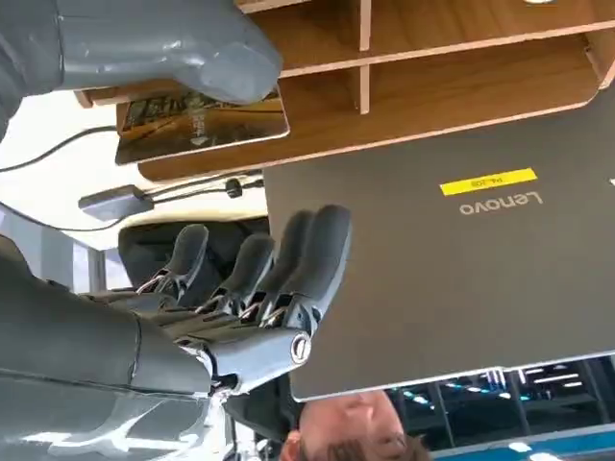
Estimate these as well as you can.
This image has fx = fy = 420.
Question: Camera distance of point (x=556, y=155), in inches? Roughly is fine.
Answer: 15 inches, roughly.

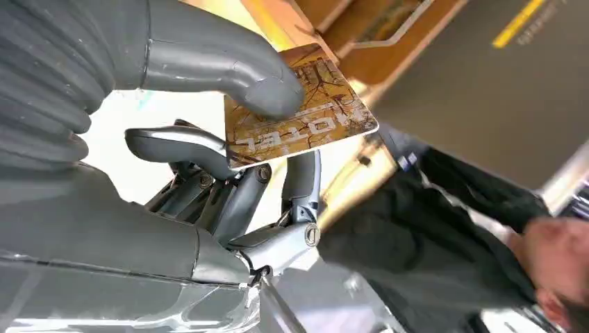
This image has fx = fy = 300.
Question: Camera distance of point (x=533, y=157), in inches? Roughly is fine.
Answer: 11 inches, roughly.

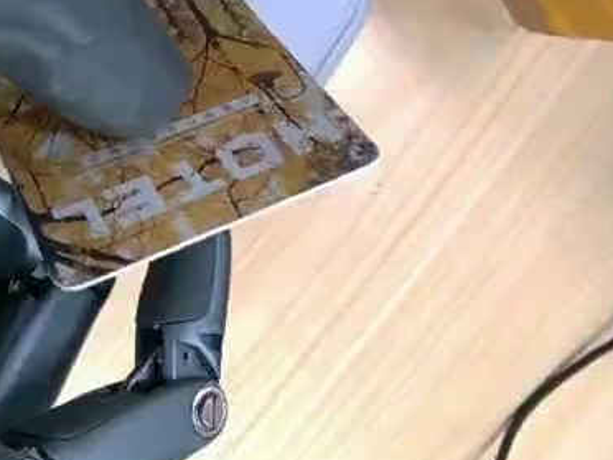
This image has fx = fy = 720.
Question: Camera distance of point (x=364, y=94), in inches? Roughly is fine.
Answer: 9 inches, roughly.

